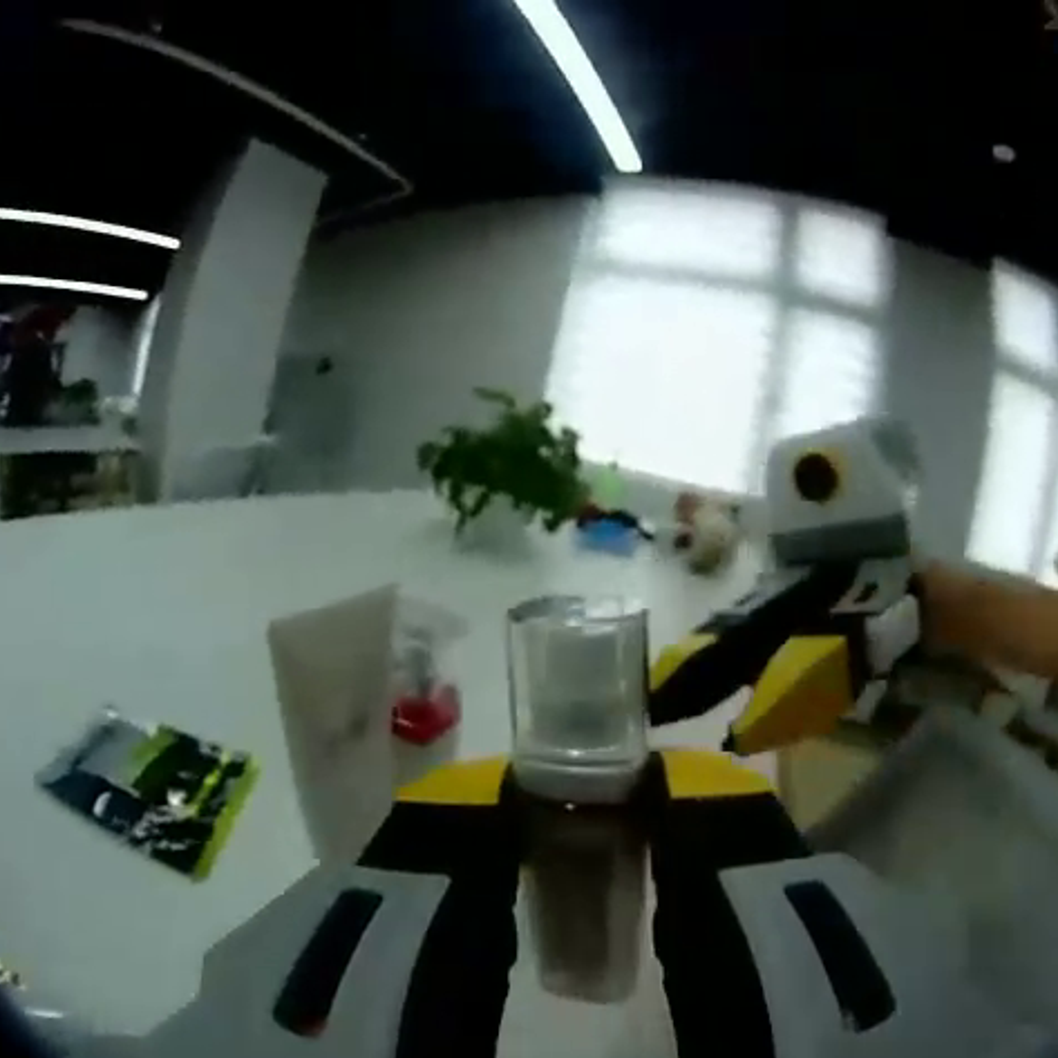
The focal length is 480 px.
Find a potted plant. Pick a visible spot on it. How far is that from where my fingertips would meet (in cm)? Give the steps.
Where the fingertips would meet: pixel (571, 719), depth ~ 12.4 cm
Potted plant: pixel (517, 464), depth ~ 96.0 cm
Ahead = object depth - fingertip depth = 96.0 - 12.4 = 83.6 cm
Right of the fingertips ~ -12.7 cm
Down from the fingertips ~ -19.6 cm
Distance = sqrt(ahead**2 + right**2 + down**2) = sqrt(83.6**2 + (-12.7)**2 + (-19.6)**2) = 86.8 cm
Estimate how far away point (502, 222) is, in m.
2.47
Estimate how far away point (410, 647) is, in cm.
17.6
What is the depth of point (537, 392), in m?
2.53
